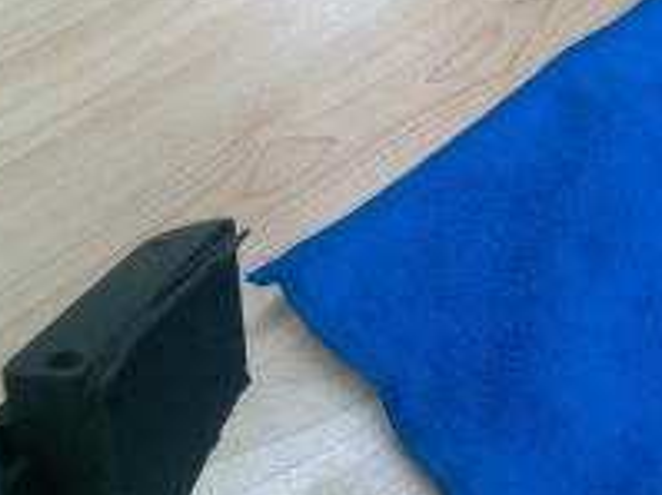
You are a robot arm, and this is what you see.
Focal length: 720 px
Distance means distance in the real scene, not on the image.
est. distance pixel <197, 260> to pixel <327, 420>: 10 cm
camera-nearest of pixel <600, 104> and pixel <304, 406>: pixel <304, 406>
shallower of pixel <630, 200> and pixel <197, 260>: pixel <197, 260>
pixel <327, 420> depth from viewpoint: 18 cm
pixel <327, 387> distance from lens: 18 cm
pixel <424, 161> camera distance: 21 cm
